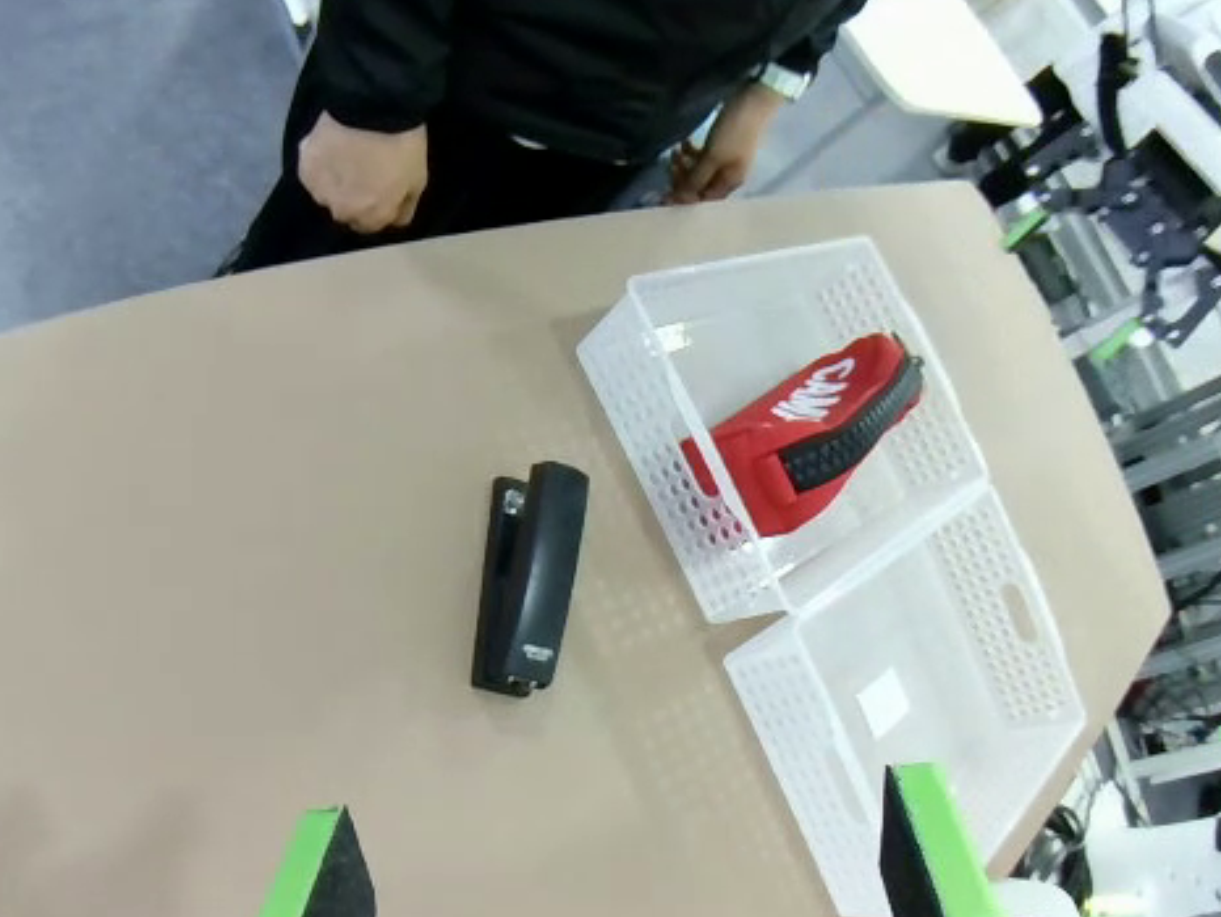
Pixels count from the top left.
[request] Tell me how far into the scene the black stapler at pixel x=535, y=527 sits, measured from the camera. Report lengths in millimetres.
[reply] roughly 469 mm
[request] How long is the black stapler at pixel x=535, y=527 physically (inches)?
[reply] roughly 4.6 in
